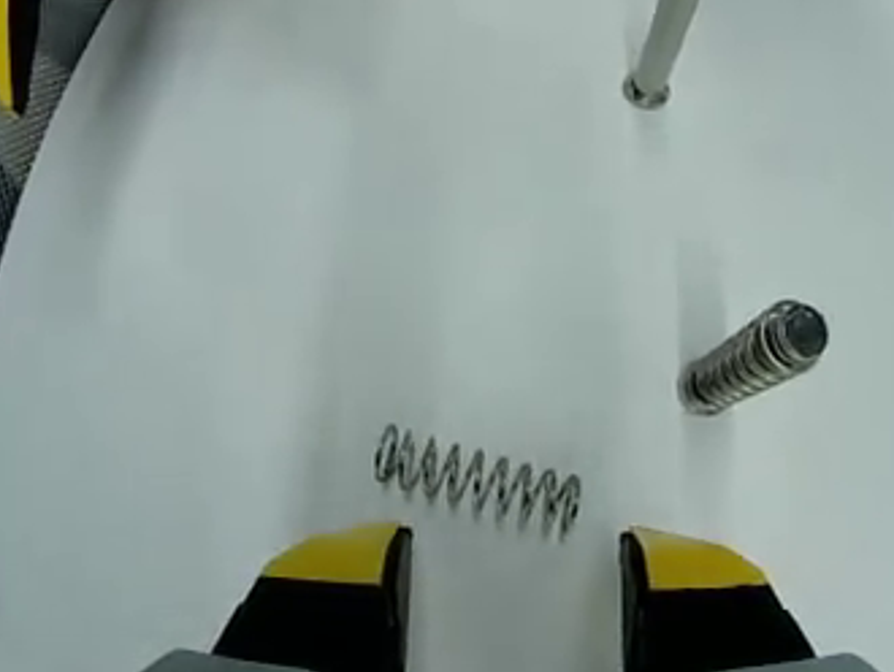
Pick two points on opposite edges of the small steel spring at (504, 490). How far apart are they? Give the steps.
True span ≈ 5.6 cm
Edge pixels: (375, 454), (578, 511)
Span in pixels = √((578 - 375)² + (511 - 454)²) = 211 px
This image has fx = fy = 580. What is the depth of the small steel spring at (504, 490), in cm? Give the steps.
Depth = focal length · true span / span in pixels = 580 · 5.6 / 211 = 15.4 cm
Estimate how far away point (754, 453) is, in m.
0.149
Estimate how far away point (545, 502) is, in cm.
14.3
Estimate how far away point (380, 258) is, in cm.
16.7
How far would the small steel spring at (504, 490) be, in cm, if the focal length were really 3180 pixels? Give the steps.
Depth = focal length · true span / span in pixels = 3180 · 5.6 / 211 = 84.4 cm
